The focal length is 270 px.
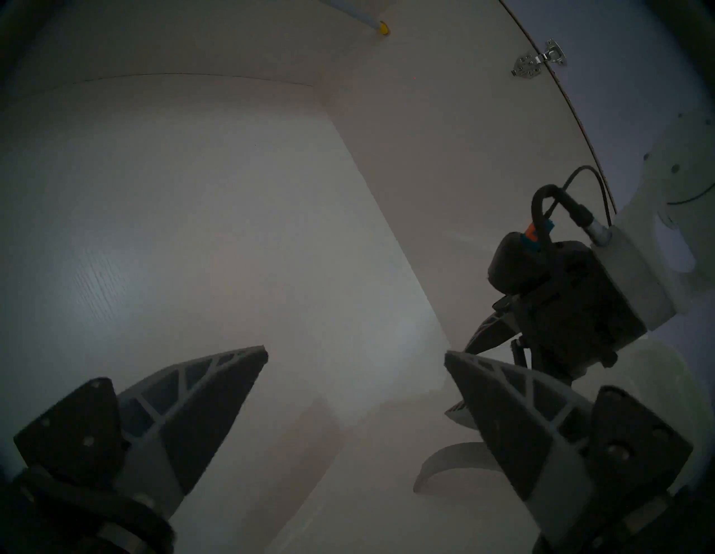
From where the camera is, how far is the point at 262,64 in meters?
0.561

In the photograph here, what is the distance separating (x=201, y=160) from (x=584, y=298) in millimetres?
554

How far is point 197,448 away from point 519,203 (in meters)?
0.708

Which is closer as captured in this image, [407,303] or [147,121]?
[147,121]

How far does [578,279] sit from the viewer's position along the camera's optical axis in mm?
167

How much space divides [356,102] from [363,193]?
0.246 m

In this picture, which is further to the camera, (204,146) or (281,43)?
(281,43)

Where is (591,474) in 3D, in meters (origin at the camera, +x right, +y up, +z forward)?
(0.049, -0.041, 0.042)

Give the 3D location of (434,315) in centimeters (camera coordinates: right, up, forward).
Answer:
(24.4, -12.4, 83.5)

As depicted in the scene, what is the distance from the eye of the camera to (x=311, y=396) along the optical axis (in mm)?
466

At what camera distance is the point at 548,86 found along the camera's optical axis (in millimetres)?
462

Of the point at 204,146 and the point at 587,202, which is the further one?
the point at 587,202

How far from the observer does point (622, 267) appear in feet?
0.460

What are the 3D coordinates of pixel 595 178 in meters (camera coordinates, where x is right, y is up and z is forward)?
(0.498, 0.203, 0.484)

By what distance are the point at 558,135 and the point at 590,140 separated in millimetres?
68

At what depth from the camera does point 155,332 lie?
33.0 centimetres

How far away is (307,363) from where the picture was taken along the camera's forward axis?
481 millimetres

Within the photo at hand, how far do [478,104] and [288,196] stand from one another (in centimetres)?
46.5

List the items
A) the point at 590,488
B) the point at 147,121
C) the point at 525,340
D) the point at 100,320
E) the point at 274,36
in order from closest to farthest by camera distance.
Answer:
1. the point at 590,488
2. the point at 525,340
3. the point at 100,320
4. the point at 147,121
5. the point at 274,36

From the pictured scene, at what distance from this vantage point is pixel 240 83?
0.560 m

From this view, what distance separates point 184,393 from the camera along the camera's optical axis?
2.70 inches

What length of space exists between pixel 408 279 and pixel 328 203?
1.061 feet

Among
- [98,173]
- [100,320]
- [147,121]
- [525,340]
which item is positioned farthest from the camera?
[147,121]
